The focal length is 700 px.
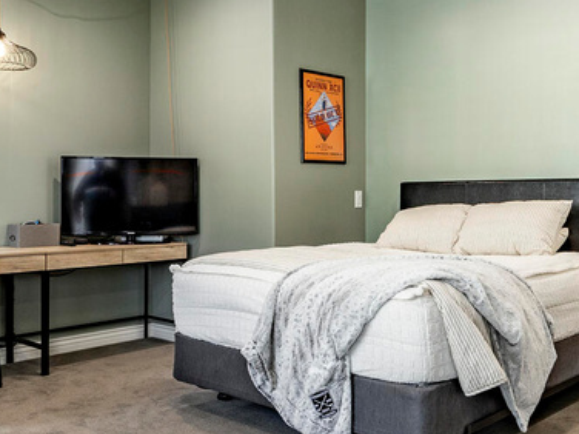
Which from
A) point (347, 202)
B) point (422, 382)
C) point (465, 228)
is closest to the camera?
point (422, 382)

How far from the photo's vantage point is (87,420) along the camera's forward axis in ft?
11.3

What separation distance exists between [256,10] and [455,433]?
128 inches

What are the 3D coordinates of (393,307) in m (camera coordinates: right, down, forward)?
(0.40, 0.34, 2.68)

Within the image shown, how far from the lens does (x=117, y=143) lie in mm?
5402

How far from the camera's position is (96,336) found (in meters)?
5.16

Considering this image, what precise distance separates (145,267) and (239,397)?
2234 millimetres

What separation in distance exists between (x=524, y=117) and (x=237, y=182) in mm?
2023

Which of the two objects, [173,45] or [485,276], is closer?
[485,276]

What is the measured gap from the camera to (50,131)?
497cm

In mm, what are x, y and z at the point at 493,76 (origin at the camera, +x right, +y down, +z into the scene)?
(1408, -972, 4780)

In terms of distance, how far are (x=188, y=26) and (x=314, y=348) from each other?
3286mm

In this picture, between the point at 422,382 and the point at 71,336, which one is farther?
the point at 71,336

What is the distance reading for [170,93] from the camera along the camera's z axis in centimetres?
551

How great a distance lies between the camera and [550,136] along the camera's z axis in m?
4.53

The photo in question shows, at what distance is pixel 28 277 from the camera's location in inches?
191

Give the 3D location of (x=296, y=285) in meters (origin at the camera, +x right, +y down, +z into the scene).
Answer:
(0.03, 0.30, 3.12)

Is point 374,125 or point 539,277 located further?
point 374,125

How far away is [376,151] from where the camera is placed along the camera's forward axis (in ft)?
17.9

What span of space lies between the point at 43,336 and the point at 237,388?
1548 millimetres

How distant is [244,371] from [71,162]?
219cm

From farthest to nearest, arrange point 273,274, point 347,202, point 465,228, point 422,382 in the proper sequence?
point 347,202 > point 465,228 > point 273,274 > point 422,382

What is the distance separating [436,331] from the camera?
8.53 feet
